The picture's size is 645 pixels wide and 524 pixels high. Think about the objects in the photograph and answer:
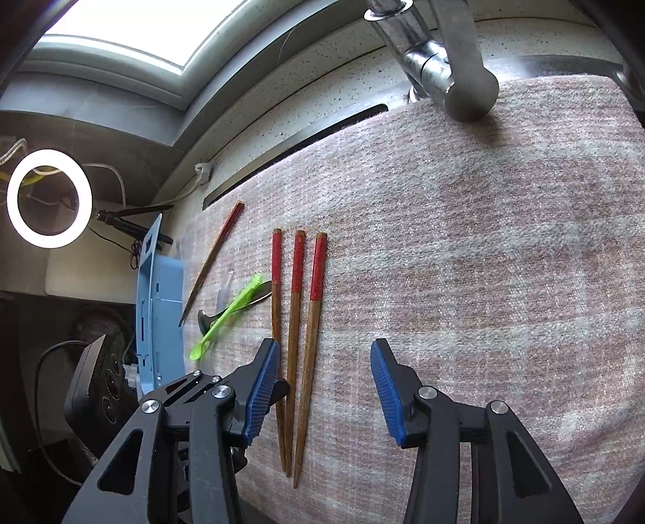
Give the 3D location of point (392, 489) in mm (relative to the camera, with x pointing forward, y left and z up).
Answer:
(115, -44, -137)

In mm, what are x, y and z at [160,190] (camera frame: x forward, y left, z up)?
(502, 415, 226)

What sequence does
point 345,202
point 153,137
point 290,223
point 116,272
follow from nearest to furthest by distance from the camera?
point 345,202
point 290,223
point 153,137
point 116,272

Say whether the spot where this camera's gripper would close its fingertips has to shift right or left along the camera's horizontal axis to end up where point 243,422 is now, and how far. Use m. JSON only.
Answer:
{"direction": "left", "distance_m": 0.027}

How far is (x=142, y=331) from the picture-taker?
40.3 centimetres

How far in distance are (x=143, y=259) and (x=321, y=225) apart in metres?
0.41

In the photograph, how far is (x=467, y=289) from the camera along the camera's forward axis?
0.364 feet

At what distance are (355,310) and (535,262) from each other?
0.354 ft

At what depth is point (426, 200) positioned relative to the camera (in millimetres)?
129

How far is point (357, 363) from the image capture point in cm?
14.6

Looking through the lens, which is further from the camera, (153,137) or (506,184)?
(153,137)

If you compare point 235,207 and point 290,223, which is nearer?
point 290,223

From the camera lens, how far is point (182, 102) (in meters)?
0.36

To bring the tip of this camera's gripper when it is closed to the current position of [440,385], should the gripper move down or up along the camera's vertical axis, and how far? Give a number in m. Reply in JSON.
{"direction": "down", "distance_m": 0.019}

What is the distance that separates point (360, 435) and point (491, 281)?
121 mm

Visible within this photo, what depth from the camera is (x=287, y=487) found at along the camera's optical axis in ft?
0.57

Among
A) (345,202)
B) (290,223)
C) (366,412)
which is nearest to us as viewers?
(366,412)

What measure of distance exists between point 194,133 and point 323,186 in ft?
1.14

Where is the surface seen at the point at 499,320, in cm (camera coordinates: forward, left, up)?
(9.8, -8.5, -2.0)

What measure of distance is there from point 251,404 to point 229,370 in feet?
0.62

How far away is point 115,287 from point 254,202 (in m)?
0.55

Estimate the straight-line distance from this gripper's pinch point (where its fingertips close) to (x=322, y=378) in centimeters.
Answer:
4.4

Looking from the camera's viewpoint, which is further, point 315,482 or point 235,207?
point 235,207

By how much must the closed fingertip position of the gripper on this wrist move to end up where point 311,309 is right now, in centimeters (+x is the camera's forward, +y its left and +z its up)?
(4.0, 1.0, 1.7)

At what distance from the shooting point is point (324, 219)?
172mm

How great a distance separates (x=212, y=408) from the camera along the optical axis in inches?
2.65

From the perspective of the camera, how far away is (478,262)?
10.8 cm
